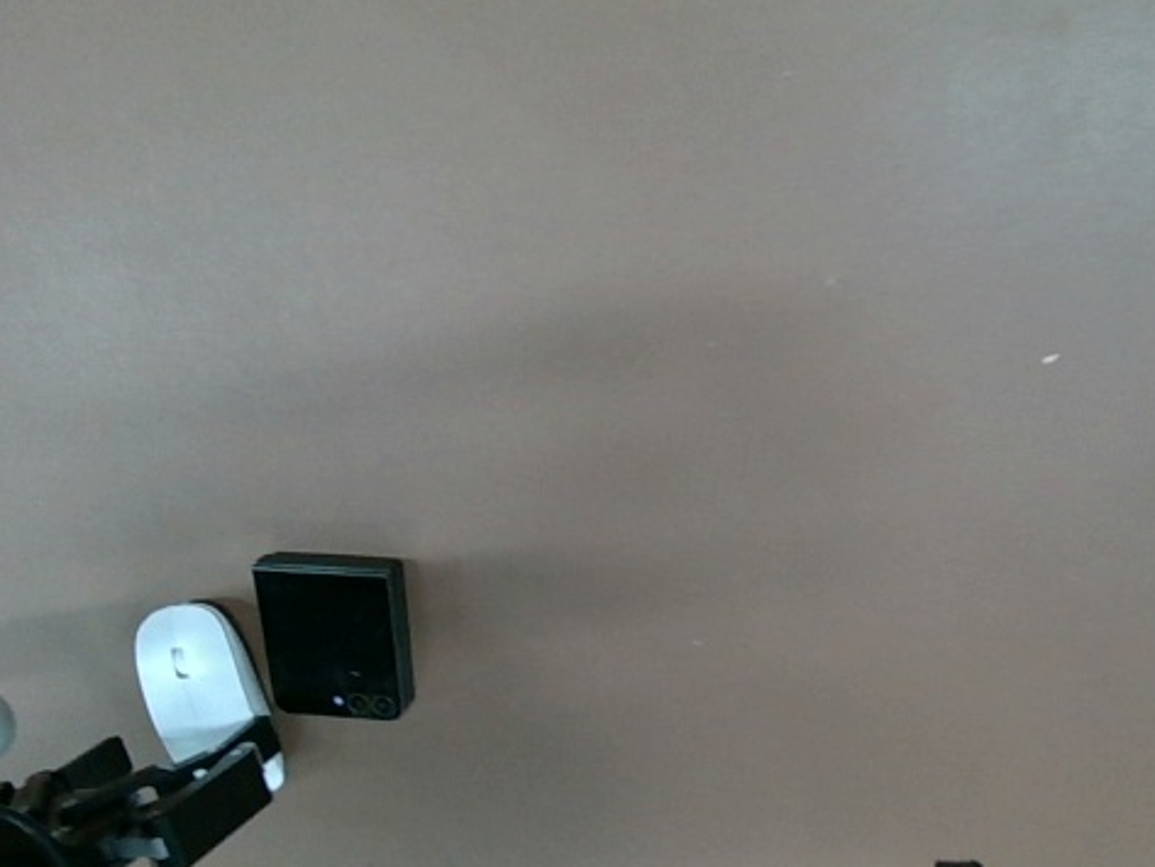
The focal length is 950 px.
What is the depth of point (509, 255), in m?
0.412
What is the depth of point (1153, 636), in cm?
43.4
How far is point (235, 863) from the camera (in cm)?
54.3
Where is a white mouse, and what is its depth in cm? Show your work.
Location: (201, 682)
Edges: (144, 695), (248, 653)
Apparent size = √((248 - 144)² + (695 - 653)²) = 112 px
True size ≈ 5.4 cm
Depth = focal length × true size / apparent size = 950 × 5.4 / 112 = 45.8 cm
